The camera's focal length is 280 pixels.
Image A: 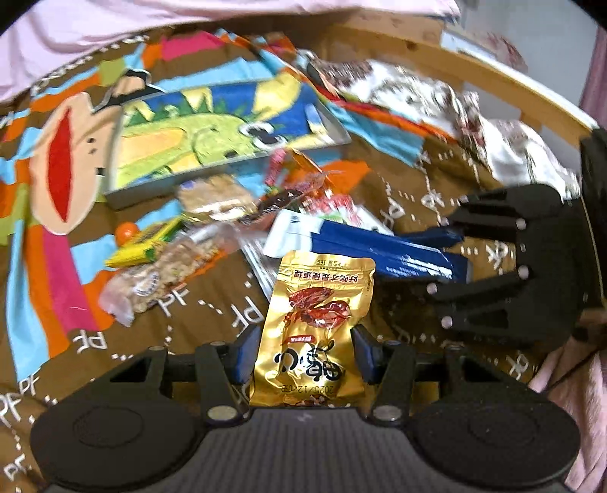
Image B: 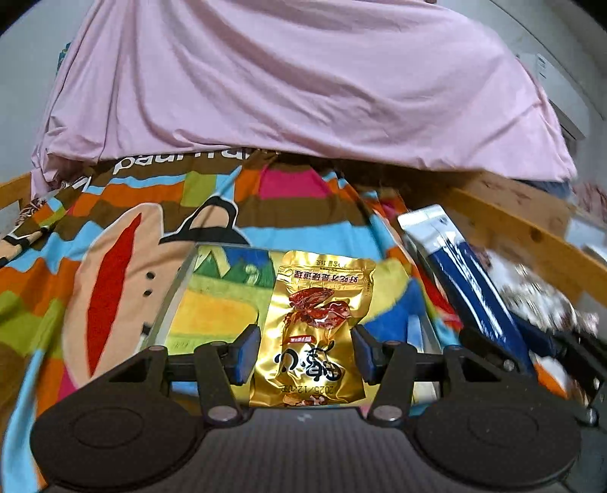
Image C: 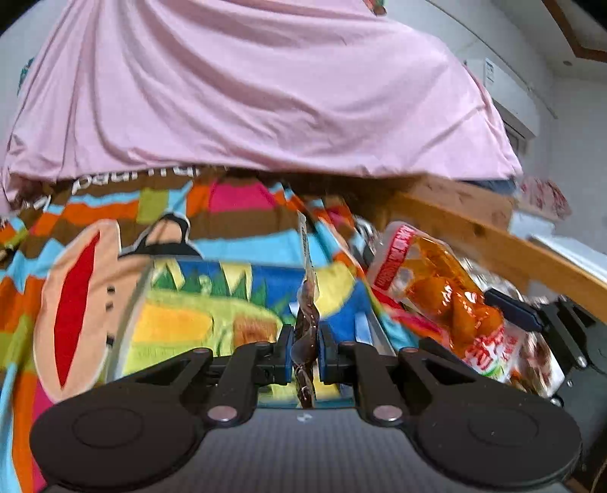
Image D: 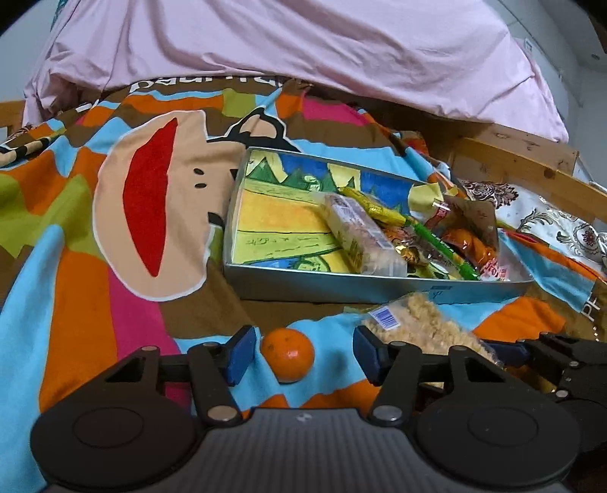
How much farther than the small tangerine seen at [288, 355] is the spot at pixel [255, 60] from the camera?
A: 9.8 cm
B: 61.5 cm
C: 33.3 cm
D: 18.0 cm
C
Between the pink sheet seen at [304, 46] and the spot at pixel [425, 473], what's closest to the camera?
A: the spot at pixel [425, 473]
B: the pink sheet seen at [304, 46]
A
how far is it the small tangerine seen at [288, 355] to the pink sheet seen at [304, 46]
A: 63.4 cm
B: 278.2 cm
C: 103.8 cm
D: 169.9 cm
A
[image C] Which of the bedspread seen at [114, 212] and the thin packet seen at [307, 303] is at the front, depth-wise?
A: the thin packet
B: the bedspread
A
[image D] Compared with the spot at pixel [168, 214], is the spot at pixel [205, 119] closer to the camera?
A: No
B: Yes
A
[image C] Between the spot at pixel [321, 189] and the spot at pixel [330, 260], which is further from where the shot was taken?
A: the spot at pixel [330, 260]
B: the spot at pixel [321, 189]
B
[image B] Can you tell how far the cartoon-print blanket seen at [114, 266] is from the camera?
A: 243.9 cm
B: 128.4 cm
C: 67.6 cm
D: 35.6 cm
D
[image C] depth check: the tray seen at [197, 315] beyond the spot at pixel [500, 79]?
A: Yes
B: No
B
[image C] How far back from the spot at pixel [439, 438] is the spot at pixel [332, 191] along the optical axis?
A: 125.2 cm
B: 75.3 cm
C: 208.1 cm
B
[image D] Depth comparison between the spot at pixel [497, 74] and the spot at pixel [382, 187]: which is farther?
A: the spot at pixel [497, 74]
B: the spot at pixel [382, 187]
A
